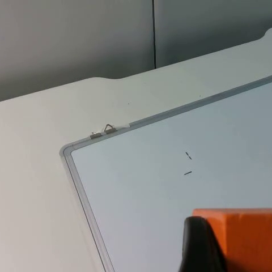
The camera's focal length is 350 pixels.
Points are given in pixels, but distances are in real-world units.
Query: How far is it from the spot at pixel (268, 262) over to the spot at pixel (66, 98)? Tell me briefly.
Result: 609 millimeters
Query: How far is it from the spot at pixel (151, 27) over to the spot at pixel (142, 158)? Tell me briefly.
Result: 321 millimeters
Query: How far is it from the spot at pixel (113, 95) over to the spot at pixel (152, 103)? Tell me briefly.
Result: 78 millimeters
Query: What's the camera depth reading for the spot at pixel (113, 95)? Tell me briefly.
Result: It's about 669 millimeters away.
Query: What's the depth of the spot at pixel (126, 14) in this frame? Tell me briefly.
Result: Somewhere near 693 millimeters.
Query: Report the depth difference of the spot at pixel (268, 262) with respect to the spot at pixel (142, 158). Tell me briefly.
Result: Roughly -446 millimeters.
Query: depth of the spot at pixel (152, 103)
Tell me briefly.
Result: It's 645 millimeters away.
